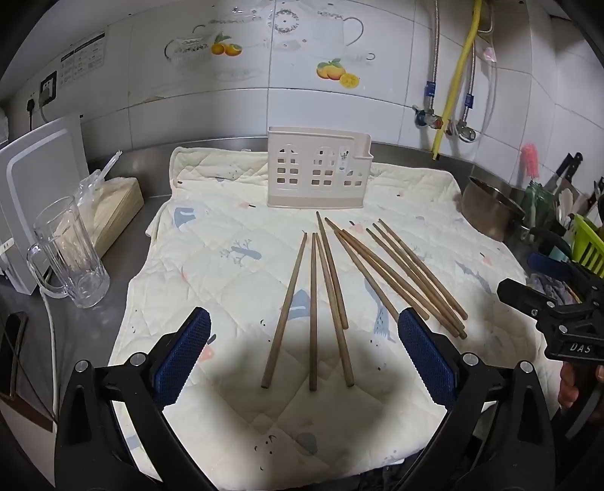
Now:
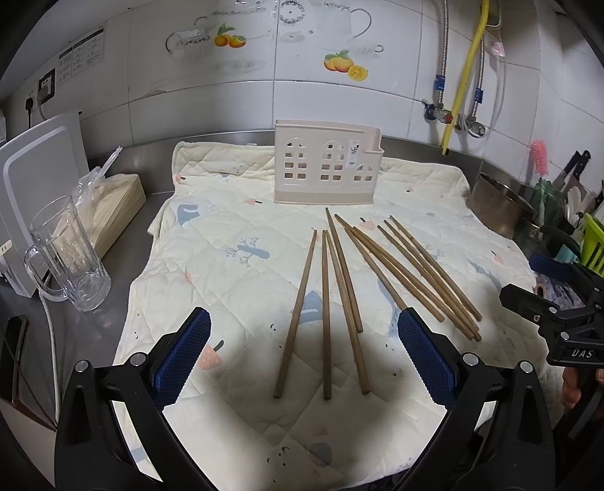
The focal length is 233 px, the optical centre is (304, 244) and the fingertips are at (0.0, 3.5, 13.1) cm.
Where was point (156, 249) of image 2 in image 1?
[154, 250]
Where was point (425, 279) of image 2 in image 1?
[411, 280]
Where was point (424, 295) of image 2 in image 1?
[410, 294]
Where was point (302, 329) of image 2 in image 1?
[290, 325]
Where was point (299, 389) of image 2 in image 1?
[286, 381]
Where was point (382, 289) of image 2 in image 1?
[369, 288]
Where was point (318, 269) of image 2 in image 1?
[307, 269]
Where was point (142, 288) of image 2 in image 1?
[140, 286]
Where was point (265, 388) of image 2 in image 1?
[254, 379]
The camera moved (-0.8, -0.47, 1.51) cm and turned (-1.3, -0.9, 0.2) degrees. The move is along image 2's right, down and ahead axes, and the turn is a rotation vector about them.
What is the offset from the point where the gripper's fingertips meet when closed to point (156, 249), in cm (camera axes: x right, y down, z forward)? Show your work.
Same point in image 1: (154, 250)
Lens distortion: too large to triangulate
Estimated depth ~ 29.1 cm
Right of the camera ~ -21.6 cm
Down from the camera ~ 0.8 cm
From the fingertips = (right, down, depth) - fingertips = (-21.6, 0.8, 29.1) - (0.0, 3.5, 13.1) = (-21.6, -2.7, 16.0) cm
If I closed now, would that point be between the fingertips? no
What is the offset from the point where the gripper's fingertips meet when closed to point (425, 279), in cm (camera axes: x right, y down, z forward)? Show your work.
Same point in image 1: (411, 280)
Lens distortion: too large to triangulate
Estimated depth ~ 28.1 cm
Right of the camera ~ 16.3 cm
Down from the camera ~ 4.8 cm
From the fingertips = (right, down, depth) - fingertips = (16.3, 4.8, 28.1) - (0.0, 3.5, 13.1) = (16.3, 1.3, 15.0) cm
If I closed now, would that point be between the fingertips? no
